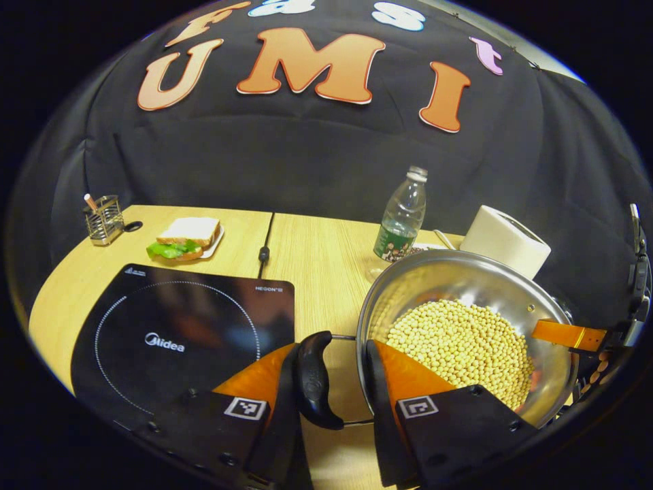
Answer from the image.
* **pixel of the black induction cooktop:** column 180, row 333
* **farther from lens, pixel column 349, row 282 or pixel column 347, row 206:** pixel column 347, row 206
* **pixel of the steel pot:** column 439, row 279
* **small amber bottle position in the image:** no small amber bottle in this image
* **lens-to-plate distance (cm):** 34.5
